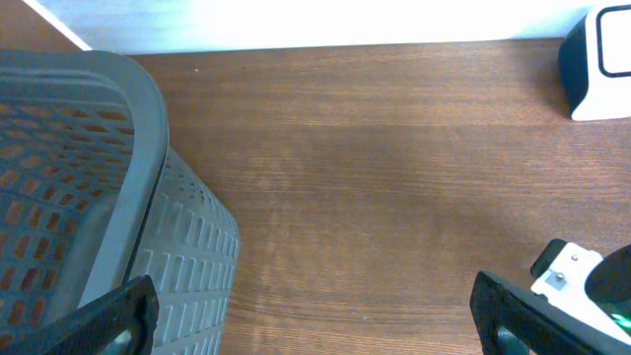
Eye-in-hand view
Prompt: Depth estimate for pixel 426,125, please.
(A) 46.5 cm
(B) 92.3 cm
Response: (A)

Prompt: Depth estimate for pixel 565,164, please.
(A) 41.7 cm
(B) 20.4 cm
(C) 10.0 cm
Response: (A)

Prompt: Depth estimate for pixel 559,169, please.
(A) 18.9 cm
(B) 3.9 cm
(C) 8.6 cm
(D) 41.6 cm
Response: (D)

Prompt: Depth estimate for pixel 103,39, please.
(A) 104.0 cm
(B) 58.0 cm
(C) 186.5 cm
Response: (B)

